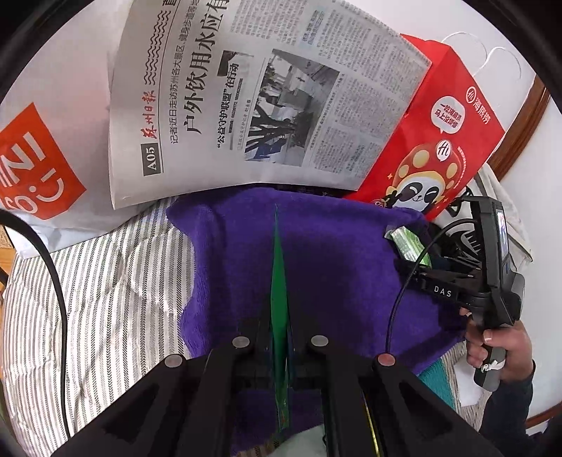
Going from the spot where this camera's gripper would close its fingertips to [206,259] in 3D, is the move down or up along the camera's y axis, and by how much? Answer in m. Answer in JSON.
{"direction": "up", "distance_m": 0.023}

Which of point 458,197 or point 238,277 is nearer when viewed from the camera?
point 238,277

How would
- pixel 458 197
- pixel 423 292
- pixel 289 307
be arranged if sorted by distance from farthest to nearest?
pixel 458 197, pixel 423 292, pixel 289 307

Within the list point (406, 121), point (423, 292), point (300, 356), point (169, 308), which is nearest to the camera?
point (300, 356)

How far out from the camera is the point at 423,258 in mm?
234

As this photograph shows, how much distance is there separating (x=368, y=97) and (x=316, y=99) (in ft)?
0.175

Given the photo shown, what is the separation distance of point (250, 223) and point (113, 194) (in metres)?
0.133

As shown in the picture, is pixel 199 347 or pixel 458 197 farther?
pixel 458 197

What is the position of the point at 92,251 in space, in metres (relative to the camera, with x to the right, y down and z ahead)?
(-0.177, 0.007, 0.151)

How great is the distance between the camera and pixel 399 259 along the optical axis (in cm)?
25.4

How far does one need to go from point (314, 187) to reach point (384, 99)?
12.9 cm

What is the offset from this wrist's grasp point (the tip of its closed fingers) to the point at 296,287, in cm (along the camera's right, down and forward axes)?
(1.8, 0.5, 6.7)

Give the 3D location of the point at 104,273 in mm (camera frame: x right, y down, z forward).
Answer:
(-156, 26, 146)

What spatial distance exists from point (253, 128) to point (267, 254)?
0.114 metres

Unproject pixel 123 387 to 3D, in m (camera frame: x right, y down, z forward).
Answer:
(-0.116, 0.108, 0.104)

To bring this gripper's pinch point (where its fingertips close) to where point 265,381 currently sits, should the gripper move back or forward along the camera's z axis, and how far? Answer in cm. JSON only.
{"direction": "back", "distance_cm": 6.9}

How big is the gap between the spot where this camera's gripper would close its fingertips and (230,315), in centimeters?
5.2

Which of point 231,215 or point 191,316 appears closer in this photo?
point 191,316

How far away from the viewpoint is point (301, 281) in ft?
0.666

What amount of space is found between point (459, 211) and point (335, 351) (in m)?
0.411

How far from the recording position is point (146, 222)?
18.9cm

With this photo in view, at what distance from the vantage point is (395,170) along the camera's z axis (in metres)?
0.234

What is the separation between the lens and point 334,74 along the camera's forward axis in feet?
0.444

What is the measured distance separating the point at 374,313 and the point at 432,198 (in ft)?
0.750

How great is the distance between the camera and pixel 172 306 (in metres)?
0.157

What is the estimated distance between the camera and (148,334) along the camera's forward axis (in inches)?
5.37

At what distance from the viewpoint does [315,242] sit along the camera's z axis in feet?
0.771
